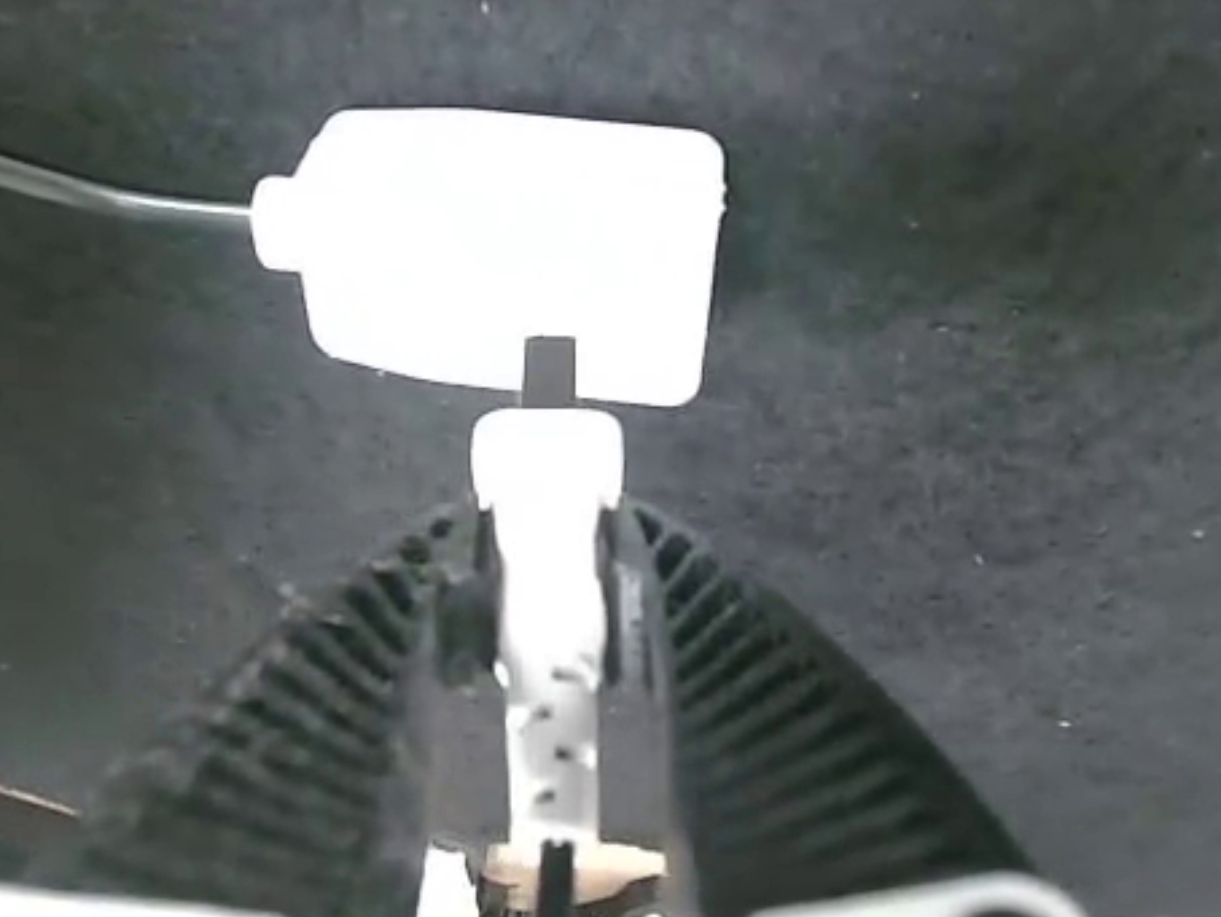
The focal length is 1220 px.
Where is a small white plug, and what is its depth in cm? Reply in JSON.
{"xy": [544, 531], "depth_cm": 12.9}
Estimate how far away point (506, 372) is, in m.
0.148
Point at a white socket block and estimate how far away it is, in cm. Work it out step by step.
Location: (509, 259)
Edge pixels: (252, 223), (714, 272)
Span in the image = √((714 − 252)² + (272 − 223)²) = 465 px
True span ≈ 5.5 cm
Distance from the camera = focal length × true span / span in the image = 1220 × 5.5 / 465 = 14.4 cm
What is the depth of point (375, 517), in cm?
19.3
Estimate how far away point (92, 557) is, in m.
0.205
